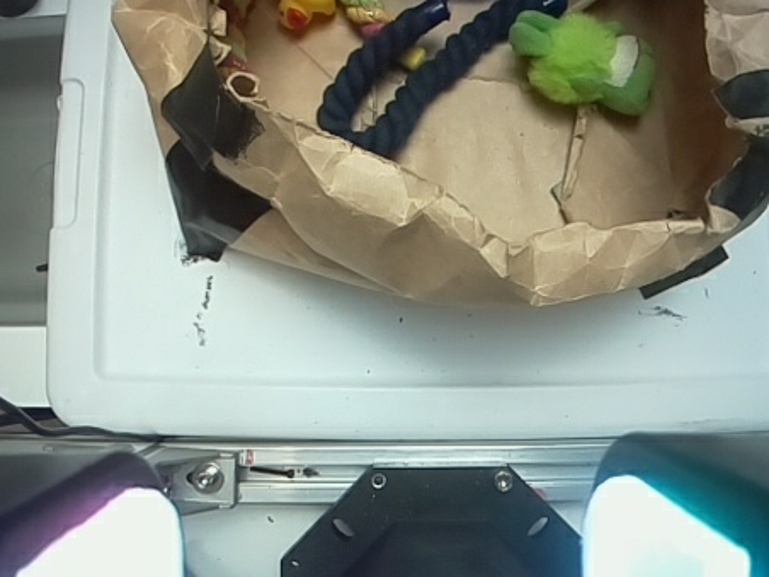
Edge to edge, how wide is the frog seen at (579,60) in mm?
My estimate is 47 millimetres.

How long is the frog seen at (579,60), as best you can tell in mm?
Roughly 71 millimetres at its longest.

